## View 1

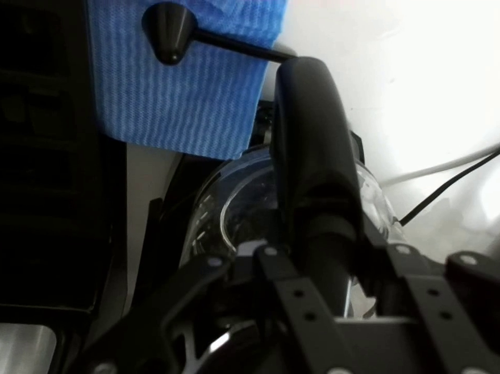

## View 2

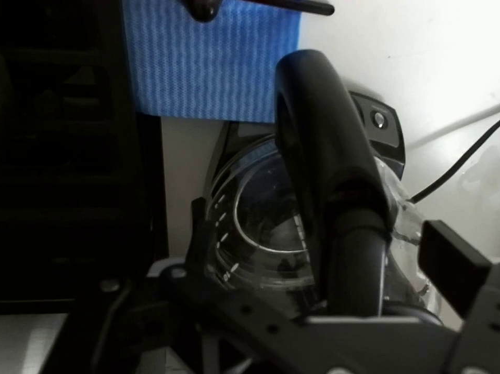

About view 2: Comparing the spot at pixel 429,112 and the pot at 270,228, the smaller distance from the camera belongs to the pot at 270,228.
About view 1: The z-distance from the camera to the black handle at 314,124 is 166 mm.
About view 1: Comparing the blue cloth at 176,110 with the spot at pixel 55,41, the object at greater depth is the blue cloth at 176,110.
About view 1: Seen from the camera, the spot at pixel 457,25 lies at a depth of 272 mm.
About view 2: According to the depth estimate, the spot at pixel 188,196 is 377 mm from the camera.
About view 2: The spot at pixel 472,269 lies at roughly 126 mm from the camera.
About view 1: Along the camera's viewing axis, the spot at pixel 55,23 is 231 mm out.
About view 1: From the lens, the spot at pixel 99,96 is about 270 mm away.
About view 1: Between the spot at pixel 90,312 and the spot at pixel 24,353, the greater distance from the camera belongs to the spot at pixel 90,312.
